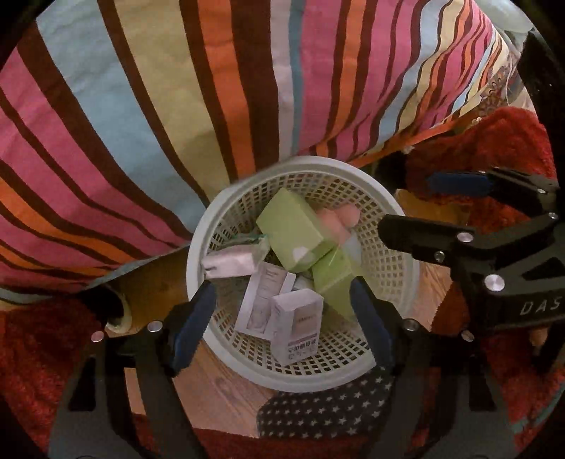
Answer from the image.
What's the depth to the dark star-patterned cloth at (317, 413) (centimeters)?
The camera sees the dark star-patterned cloth at (317, 413) at a depth of 16.3 cm.
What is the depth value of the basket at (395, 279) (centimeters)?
In camera coordinates, the basket at (395, 279) has a depth of 24.0 cm.
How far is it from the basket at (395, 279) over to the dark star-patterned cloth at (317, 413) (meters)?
The basket at (395, 279) and the dark star-patterned cloth at (317, 413) are 0.182 m apart.
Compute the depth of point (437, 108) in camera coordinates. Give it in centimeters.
The distance between the lens and point (437, 108) is 25.9 cm.
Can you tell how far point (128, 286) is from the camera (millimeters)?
The range from the camera to point (128, 286) is 345 mm.
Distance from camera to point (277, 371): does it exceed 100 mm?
yep
